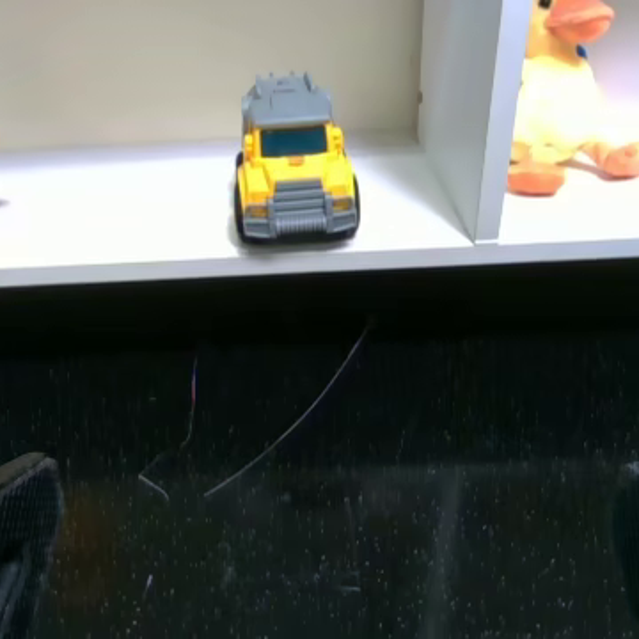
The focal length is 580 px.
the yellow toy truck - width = 53 millimeters
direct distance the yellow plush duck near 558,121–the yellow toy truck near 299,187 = 180 millimeters
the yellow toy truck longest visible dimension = 84 millimeters
